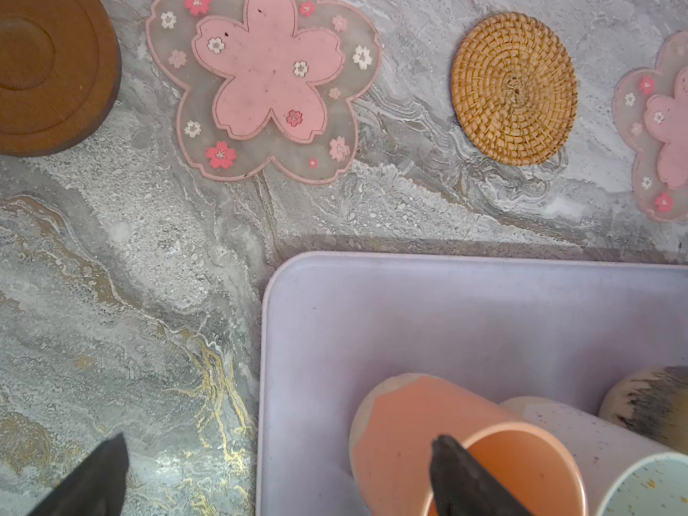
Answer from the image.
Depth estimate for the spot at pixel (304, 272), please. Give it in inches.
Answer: about 9.7in
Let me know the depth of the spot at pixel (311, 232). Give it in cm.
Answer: about 25.2cm
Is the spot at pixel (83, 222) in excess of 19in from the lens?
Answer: nope
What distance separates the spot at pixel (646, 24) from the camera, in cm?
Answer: about 35.5cm
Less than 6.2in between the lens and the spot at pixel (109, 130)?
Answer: nope
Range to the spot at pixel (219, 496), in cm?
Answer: about 23.2cm
